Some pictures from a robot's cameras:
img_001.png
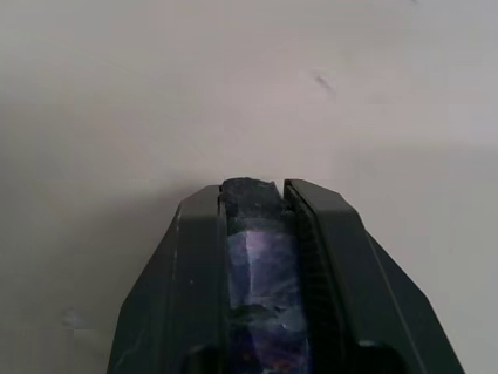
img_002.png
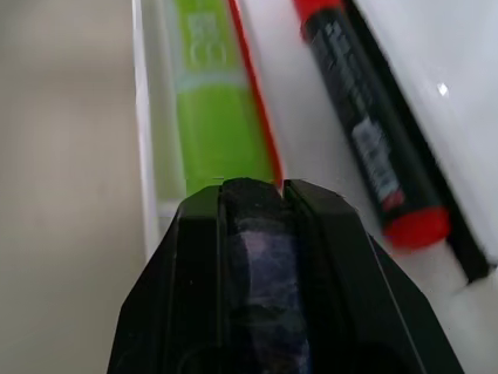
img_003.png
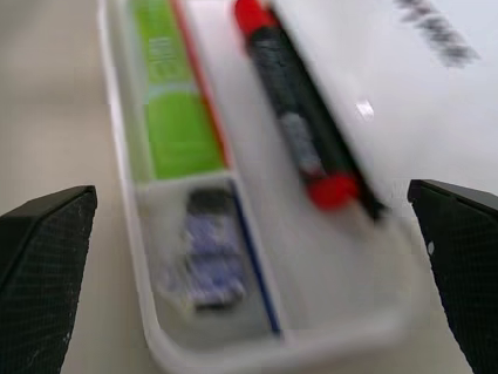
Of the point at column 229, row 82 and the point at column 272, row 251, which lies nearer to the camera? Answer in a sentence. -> The point at column 272, row 251 is closer to the camera.
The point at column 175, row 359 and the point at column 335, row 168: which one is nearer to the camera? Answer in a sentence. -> The closer one is the point at column 175, row 359.
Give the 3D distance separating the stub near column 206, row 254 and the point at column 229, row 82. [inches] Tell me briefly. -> Around 3.9 in.
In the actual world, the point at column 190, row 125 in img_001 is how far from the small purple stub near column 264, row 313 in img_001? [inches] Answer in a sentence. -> That's roughly 2.8 in.
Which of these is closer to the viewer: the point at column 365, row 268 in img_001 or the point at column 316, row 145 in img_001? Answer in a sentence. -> The point at column 365, row 268 in img_001 is closest.
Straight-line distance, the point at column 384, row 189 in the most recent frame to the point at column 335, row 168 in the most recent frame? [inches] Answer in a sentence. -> That's roughly 0.9 in.
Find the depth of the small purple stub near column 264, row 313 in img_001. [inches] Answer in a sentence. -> I'd estimate 2.8 in.
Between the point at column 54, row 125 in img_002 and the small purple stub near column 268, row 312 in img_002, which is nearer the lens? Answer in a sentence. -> It's the small purple stub near column 268, row 312 in img_002.
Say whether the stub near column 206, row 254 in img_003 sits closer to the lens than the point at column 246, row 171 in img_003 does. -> yes
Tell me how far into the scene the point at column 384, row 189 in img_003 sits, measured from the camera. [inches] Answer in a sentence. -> The depth is 7.0 in.
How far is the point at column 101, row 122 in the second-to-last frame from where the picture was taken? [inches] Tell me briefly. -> 6.7 in.
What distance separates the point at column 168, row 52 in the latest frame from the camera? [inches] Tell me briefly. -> Depth: 8.2 in.
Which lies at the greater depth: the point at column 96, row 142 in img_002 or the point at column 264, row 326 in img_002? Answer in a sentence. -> The point at column 96, row 142 in img_002 is farther.
